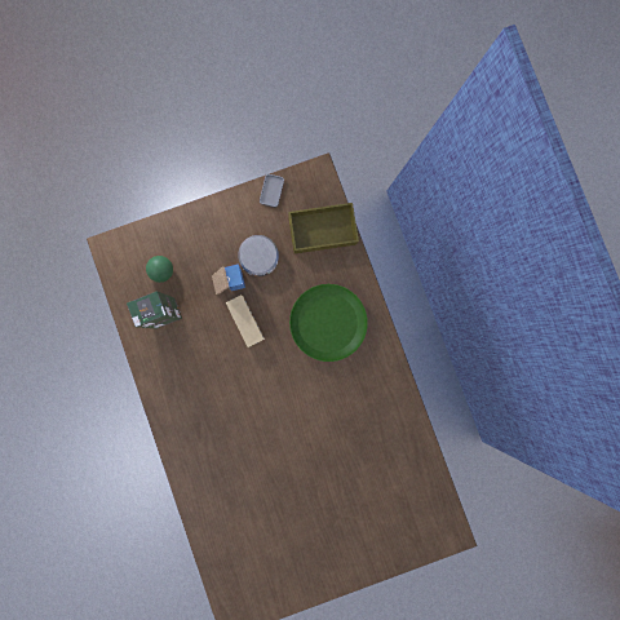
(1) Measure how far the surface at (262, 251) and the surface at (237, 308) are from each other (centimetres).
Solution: 13 cm
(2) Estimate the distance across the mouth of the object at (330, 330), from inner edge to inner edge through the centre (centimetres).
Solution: 16 cm
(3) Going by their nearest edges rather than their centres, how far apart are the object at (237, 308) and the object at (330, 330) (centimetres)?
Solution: 6 cm
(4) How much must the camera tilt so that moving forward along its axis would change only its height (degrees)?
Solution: 5°
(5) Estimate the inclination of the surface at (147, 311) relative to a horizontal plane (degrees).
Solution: 1°
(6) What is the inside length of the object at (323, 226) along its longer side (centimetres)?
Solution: 13 cm
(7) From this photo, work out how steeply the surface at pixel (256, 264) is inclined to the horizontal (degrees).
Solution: 1°
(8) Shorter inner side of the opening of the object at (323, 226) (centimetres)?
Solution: 8 cm
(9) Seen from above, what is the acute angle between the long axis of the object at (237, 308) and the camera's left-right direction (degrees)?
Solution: 63°
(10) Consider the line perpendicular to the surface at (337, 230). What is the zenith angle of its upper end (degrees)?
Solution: 0°
